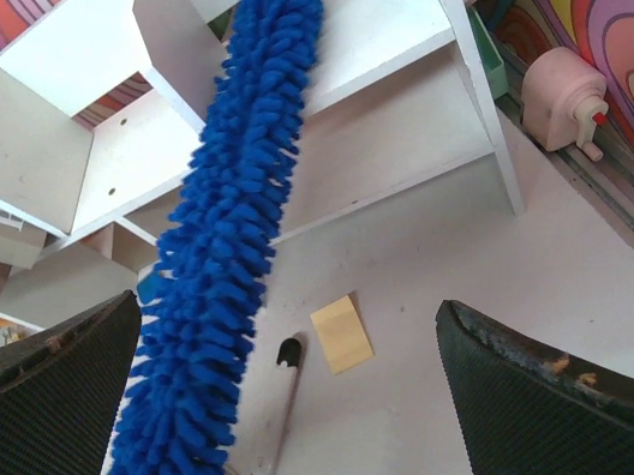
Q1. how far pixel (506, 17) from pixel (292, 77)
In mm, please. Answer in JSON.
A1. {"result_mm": 410}

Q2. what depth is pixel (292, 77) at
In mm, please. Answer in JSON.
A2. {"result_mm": 336}

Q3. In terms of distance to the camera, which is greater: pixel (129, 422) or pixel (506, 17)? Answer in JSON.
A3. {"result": "pixel (506, 17)"}

